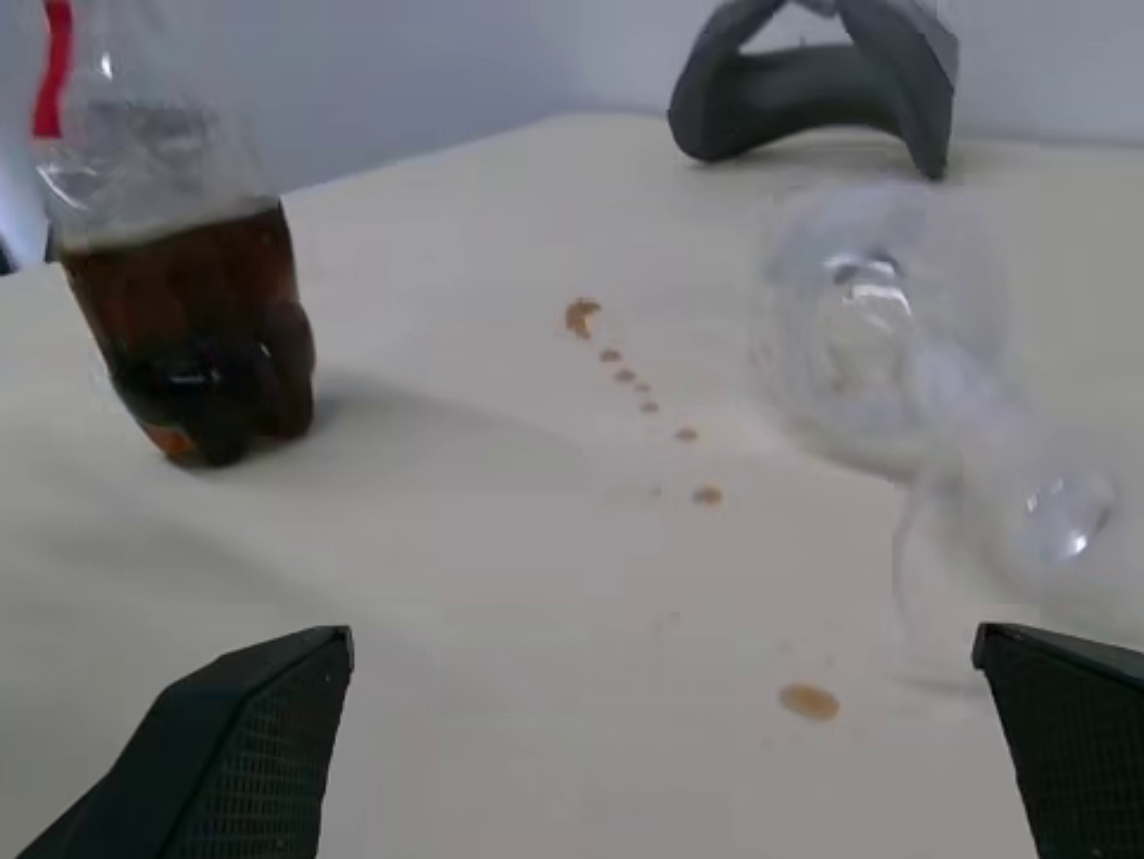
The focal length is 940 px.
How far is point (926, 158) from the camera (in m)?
0.475
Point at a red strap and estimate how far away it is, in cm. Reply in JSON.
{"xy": [55, 48], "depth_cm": 23.8}
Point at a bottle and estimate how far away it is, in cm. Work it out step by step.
Pixel: (172, 239)
Edge pixels: (63, 264), (263, 175)
Apparent size = √((263 − 63)² + (264 − 175)²) = 219 px
Physical size ≈ 6.2 cm
Depth = focal length × physical size / apparent size = 940 × 6.2 / 219 = 26.6 cm
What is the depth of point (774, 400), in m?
0.287
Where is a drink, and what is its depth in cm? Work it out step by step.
Pixel: (193, 315)
Edge pixels: (172, 233), (224, 463)
Apparent size = √((224 − 172)² + (463 − 233)²) = 236 px
Physical size ≈ 7.0 cm
Depth = focal length × physical size / apparent size = 940 × 7.0 / 236 = 27.9 cm
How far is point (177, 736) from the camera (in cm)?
7.0
